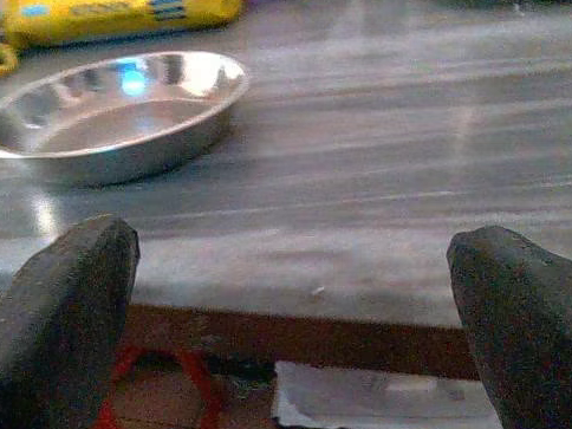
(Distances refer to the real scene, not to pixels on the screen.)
Checking: how far is the point at (238,416) from the point at (190,317)? Round it. Tell me briefly.
My estimate is 82cm.
Checking: how far is the point at (454,408) from the point at (70,80)? Round it. Tell me briefly.
My estimate is 58cm.
Checking: how far is the point at (144,162) from the point at (110,277)? Round it. Tell me briefly.
My estimate is 19cm.
How far into the scene is the point at (301,294), counting from the camera? Round it. Tell me briefly.
The point at (301,294) sits about 18cm away.
How far away does the point at (70,80) sit from the point where this was shot? Round it. Tell me briefly.
Estimated at 34cm.
Compute the depth difference, the point at (238,416) minus the point at (454,408). Round it. Tell me briefly.
Approximately 31cm.
